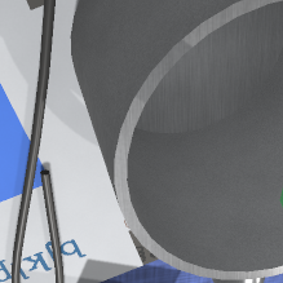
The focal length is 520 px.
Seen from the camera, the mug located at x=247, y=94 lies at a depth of 20.9 centimetres.
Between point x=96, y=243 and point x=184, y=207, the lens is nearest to point x=184, y=207.
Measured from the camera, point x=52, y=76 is 18.8 centimetres away.
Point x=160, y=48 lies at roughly 11.1 centimetres from the camera.
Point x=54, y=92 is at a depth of 19.2 centimetres.
